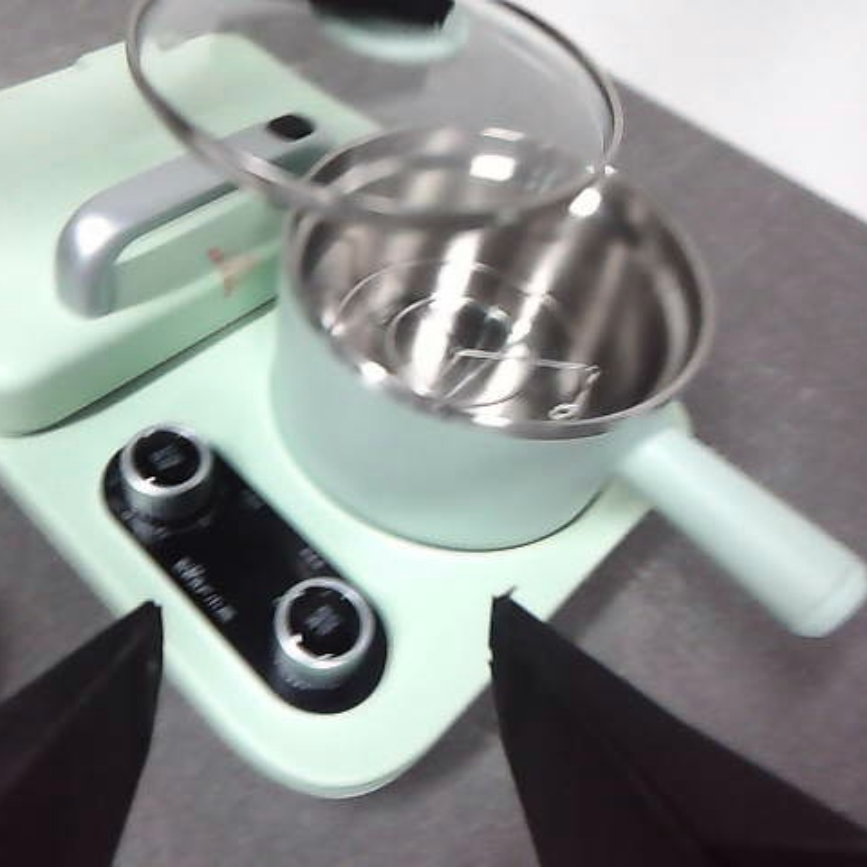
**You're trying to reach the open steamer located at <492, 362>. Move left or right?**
Right

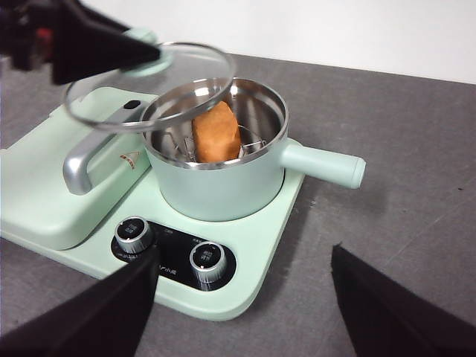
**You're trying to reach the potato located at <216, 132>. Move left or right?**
Left

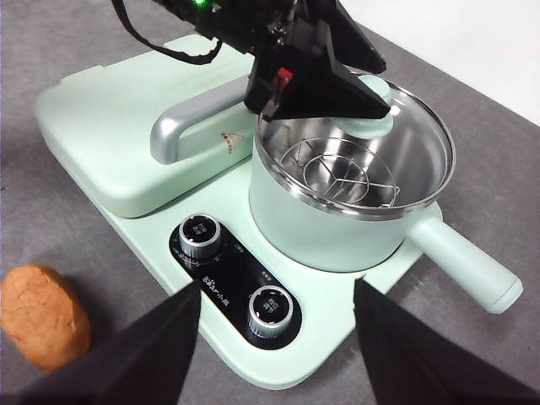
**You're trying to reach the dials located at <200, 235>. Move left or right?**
Left

